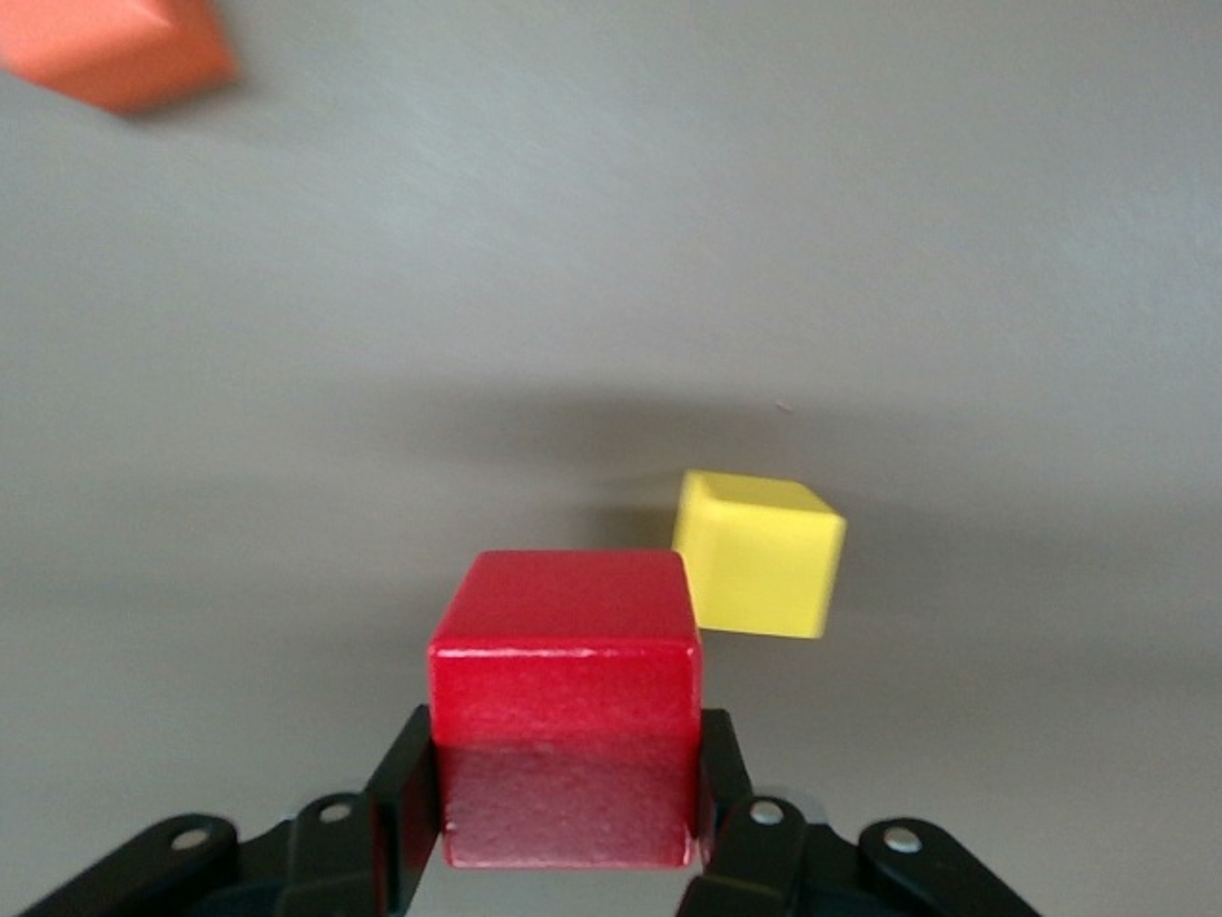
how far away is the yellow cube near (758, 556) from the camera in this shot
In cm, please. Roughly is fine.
27 cm.
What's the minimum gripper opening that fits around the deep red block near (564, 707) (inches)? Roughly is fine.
2 in.
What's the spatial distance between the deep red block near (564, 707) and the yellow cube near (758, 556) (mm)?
147 mm.
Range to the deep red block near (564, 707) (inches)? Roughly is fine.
5 in.
